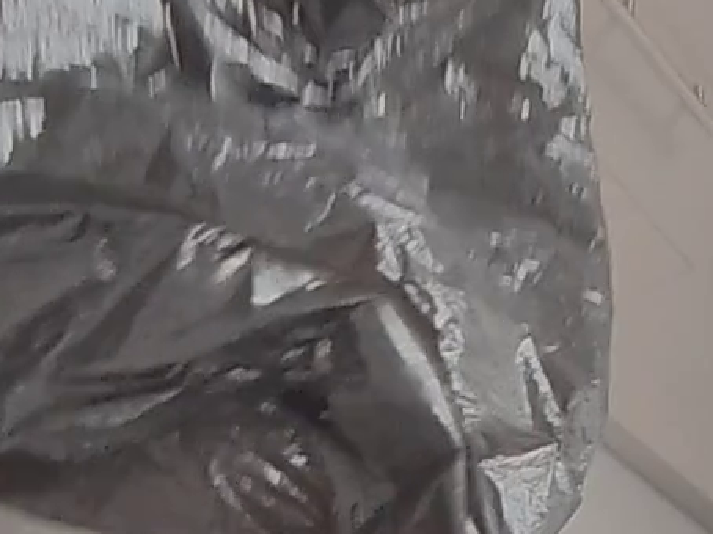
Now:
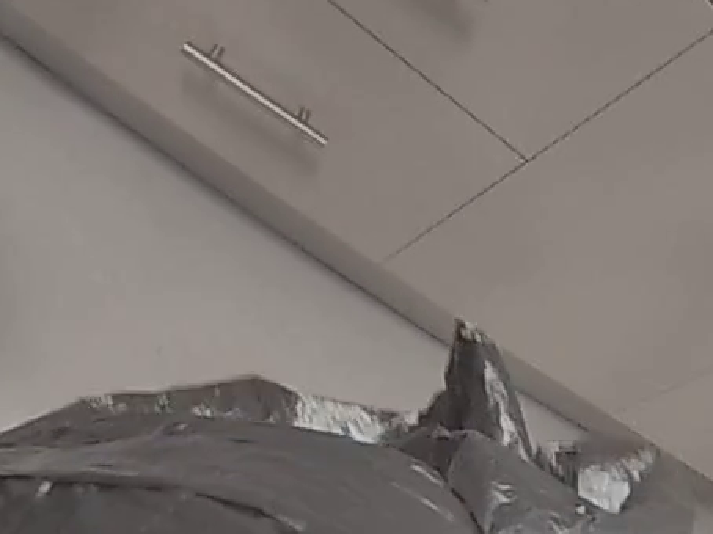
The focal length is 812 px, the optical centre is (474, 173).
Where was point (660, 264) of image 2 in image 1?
out of view
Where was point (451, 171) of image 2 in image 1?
[618, 268]
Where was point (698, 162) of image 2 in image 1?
out of view
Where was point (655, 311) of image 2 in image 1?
out of view
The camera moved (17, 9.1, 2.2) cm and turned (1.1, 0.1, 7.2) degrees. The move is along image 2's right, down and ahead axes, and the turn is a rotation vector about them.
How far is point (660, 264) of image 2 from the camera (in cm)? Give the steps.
Same point in image 1: out of view, so can't triangulate
Depth by eye ≈ 80.4 cm
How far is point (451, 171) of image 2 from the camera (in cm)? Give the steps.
Same point in image 1: (618, 268)
Lens distortion: small
With the camera's turn undone = (618, 268) rotated by (-1.1, -0.1, -7.2) degrees = (629, 265)
Shift in x = 629 - 451 = 178 px
Pixels from centre = 629 - 474 = 155 px
Depth = (focal length · move right - pixels from centre · move ahead) / shift = (812 · 17 - 155 · 2.2) / 178 = (13804 - 341) / 178 = 13463 / 178 = 75.6 cm
